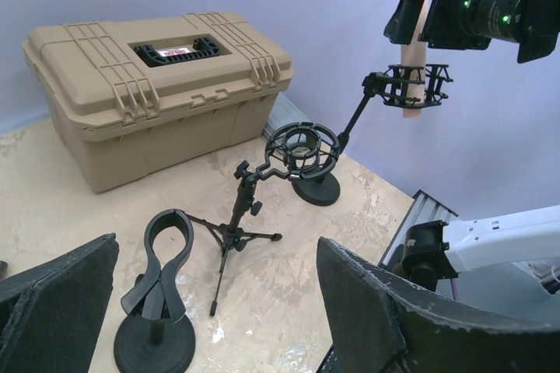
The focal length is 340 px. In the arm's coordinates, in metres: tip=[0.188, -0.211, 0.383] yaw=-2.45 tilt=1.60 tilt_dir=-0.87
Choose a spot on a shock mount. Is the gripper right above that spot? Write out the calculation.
Shock mount: at (410, 85)
Spot straight below the gripper: below the picture
Gap right in the picture ≈ 0.273 m
Gap up in the picture ≈ 0.344 m
Picture right, in the arm's axes = (cos(yaw), sin(yaw)) = (cos(-2.45), sin(-2.45)) = (-0.770, -0.638)
Picture up, in the arm's axes = (-sin(yaw), cos(yaw)) = (0.638, -0.770)
Move = gap right × picture right + gap up × picture up = 0.273 × (-0.770, -0.638) + 0.344 × (0.638, -0.770) = (0.009, -0.439) m
Goal = tip + move = (0.188, -0.211) + (0.009, -0.439) = (0.197, -0.650) m
Length of the move = √(0.009² + (-0.439)²) = 0.439 m
Lined up (within 0.02 m)? 0.439 ≥ 0.02, so no
